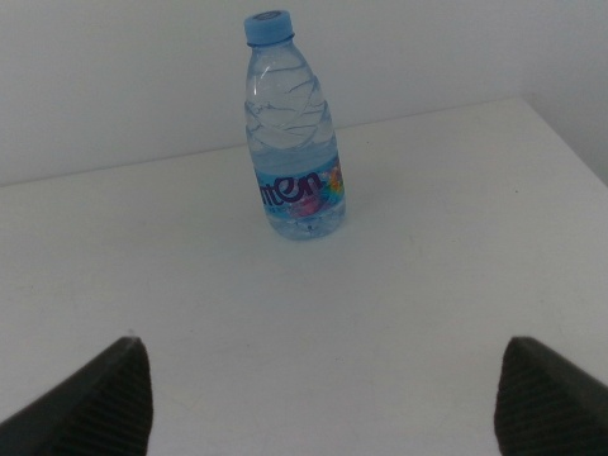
1. Where does the cap sit relative to the end effector, in its frame, along all three axes? In mm, please.
26 mm to the left, then 64 mm up, then 300 mm forward
2. Is the gripper going to be short of the bottle even after moving 200 mm in the direction it points? (yes/no)
yes
3. side-to-side offset of the bottle from fingertips
In mm, please.
11 mm to the left
